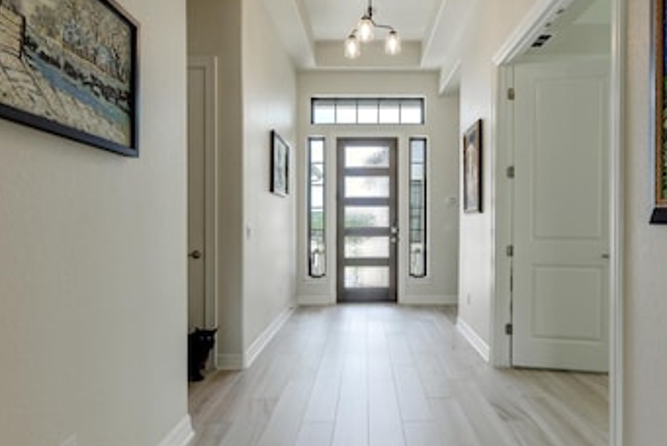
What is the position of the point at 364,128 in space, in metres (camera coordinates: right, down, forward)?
(0.42, -1.19, 6.53)

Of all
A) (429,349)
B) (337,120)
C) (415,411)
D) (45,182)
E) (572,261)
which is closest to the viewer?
(45,182)

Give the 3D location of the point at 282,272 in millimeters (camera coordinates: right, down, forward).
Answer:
(-509, 528, 5543)

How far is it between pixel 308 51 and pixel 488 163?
2856mm

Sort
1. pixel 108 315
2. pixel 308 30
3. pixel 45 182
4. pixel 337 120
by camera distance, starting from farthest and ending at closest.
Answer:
pixel 337 120
pixel 308 30
pixel 108 315
pixel 45 182

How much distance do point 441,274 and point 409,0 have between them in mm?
3228

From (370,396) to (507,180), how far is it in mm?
1753

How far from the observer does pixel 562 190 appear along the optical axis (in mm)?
3470

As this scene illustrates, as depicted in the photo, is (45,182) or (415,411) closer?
(45,182)

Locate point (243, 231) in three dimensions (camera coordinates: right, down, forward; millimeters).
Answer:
(-627, 64, 3802)

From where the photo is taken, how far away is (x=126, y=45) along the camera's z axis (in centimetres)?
194

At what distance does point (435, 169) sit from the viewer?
6471 millimetres

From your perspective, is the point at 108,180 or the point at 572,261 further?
the point at 572,261

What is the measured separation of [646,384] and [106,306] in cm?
186

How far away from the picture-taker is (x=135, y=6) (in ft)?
6.86

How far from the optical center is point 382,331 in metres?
4.96

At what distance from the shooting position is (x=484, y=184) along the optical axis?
4048mm

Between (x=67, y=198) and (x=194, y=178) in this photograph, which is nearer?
(x=67, y=198)

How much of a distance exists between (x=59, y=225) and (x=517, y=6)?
2791mm

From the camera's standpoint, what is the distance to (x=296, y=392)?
3205mm

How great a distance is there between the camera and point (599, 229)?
11.1ft

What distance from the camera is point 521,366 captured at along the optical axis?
3.60m

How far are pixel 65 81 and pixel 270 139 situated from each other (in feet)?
10.9
